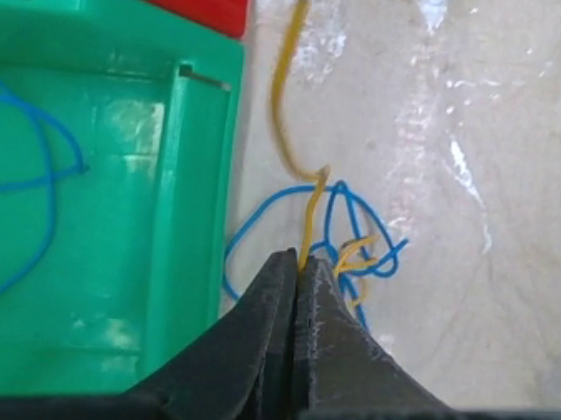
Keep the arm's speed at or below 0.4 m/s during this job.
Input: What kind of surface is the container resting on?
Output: A shiny, pale greyish-beige surface
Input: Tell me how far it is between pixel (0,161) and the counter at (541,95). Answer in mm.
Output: 207
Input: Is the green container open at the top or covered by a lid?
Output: Open at the top
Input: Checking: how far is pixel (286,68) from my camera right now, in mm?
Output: 245
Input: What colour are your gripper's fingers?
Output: Black
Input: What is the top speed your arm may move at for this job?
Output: 0.4 m/s
